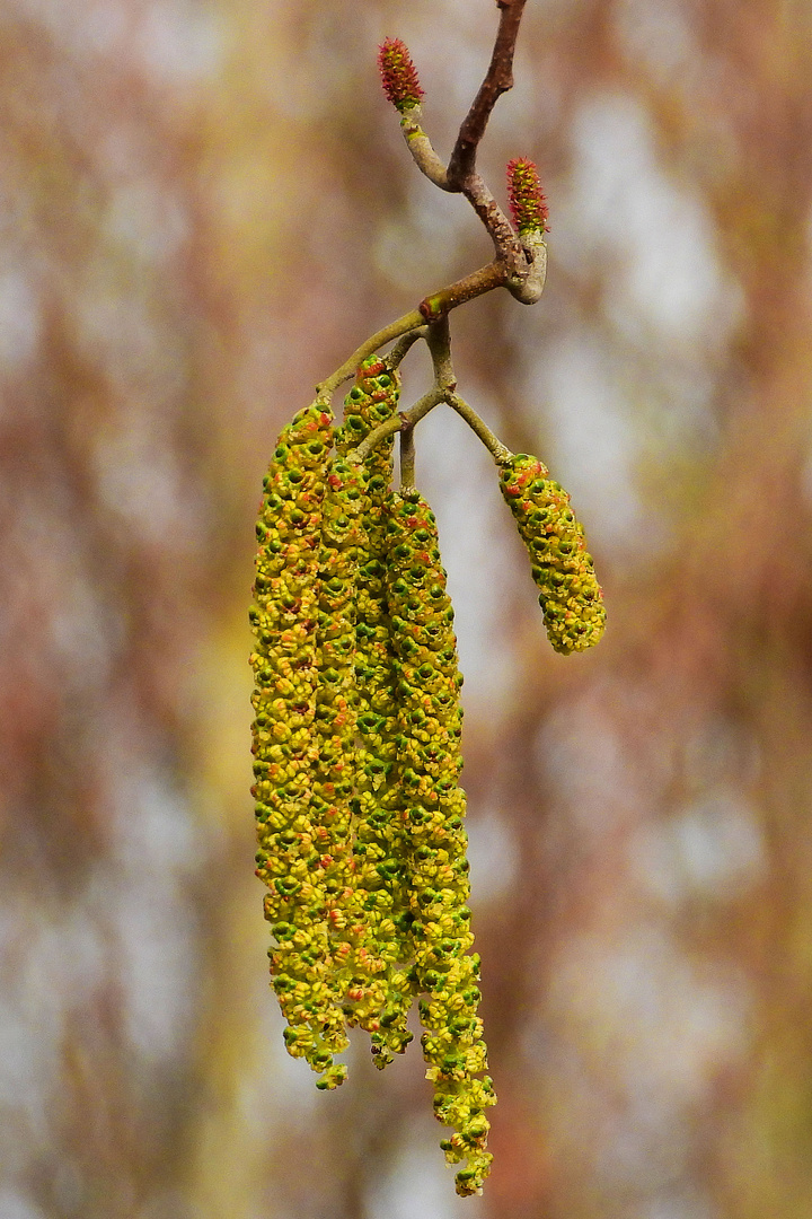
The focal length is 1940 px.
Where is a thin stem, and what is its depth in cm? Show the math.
Location: (417, 321)
Opposite edges: (316, 389), (501, 264)
Size in the image = √((501 − 316)² + (389 − 264)²) = 223 px
Physical size ≈ 2.4 cm
Depth = focal length × physical size ÷ size in the image = 1940 × 2.4 ÷ 223 = 20.9 cm
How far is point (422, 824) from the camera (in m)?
0.21
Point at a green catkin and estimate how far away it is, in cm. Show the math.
Location: (377, 746)
Opposite edges: (371, 356), (381, 1063)
Size in the image = √((381 − 371)² + (1063 − 356)²) = 707 px
Physical size ≈ 7.8 cm
Depth = focal length × physical size ÷ size in the image = 1940 × 7.8 ÷ 707 = 21.4 cm
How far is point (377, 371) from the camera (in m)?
0.21
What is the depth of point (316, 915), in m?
0.20
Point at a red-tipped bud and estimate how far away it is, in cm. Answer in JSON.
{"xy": [399, 75], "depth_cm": 20.5}
